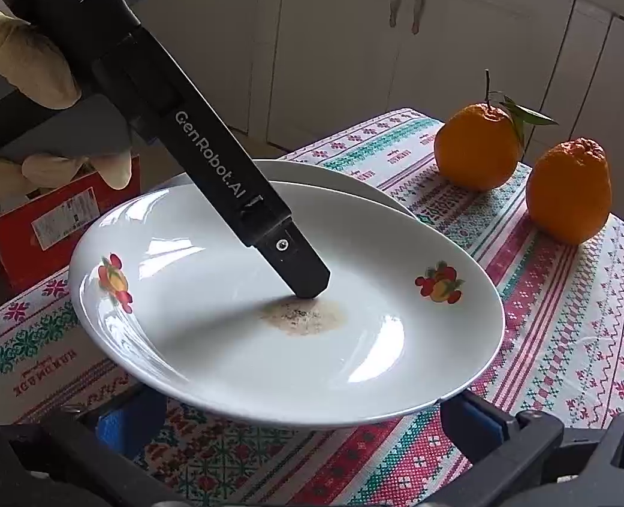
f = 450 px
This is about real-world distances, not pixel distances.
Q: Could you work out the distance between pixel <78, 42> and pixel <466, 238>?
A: 300 mm.
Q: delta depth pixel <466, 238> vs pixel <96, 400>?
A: 150 mm.
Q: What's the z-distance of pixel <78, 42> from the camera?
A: 132 mm.
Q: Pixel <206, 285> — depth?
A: 177 mm.
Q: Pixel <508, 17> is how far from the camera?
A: 832 mm.
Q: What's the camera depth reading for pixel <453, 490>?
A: 62 mm.
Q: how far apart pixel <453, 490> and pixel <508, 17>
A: 1047 mm.
